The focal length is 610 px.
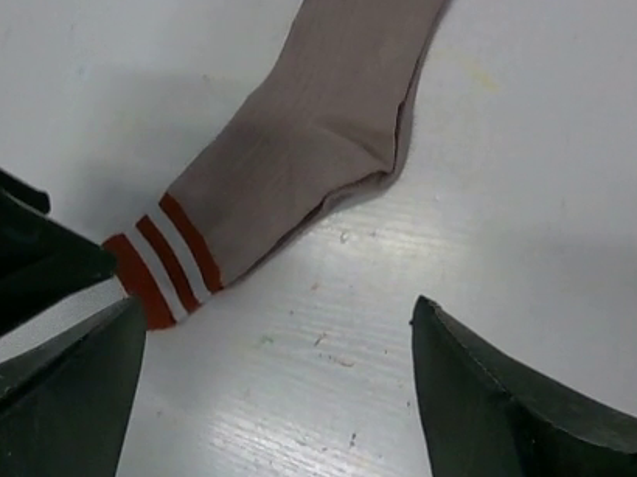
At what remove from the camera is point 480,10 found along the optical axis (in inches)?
12.51

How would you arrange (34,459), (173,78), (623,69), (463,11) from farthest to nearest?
(173,78), (463,11), (623,69), (34,459)

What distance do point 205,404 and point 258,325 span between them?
5.4 centimetres

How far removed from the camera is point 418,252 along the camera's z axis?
308 millimetres

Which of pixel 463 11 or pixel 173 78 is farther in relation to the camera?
pixel 173 78

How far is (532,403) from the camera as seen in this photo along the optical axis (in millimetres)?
86

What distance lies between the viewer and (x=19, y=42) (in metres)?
0.441

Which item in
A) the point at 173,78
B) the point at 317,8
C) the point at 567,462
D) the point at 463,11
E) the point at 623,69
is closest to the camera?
the point at 567,462

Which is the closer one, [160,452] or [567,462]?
[567,462]

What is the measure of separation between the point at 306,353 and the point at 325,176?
9.5cm

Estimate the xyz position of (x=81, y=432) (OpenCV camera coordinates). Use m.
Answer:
(-0.042, 0.035, 0.107)

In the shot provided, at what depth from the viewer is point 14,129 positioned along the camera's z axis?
0.427 metres

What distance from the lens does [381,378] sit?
30.3cm

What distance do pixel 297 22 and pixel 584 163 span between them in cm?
17.6

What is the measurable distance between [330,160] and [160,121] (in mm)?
120

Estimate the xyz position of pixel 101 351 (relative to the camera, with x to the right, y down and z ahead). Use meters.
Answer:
(-0.042, 0.022, 0.117)

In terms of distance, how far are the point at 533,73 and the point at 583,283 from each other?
10.5 centimetres

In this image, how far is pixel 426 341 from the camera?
0.428ft

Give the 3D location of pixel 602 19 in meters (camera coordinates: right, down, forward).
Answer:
(0.135, -0.105, 0.295)

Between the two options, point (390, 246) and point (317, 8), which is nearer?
point (390, 246)

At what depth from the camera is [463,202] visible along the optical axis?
30.4cm

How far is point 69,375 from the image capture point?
101 millimetres

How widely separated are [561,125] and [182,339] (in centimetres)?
23.0
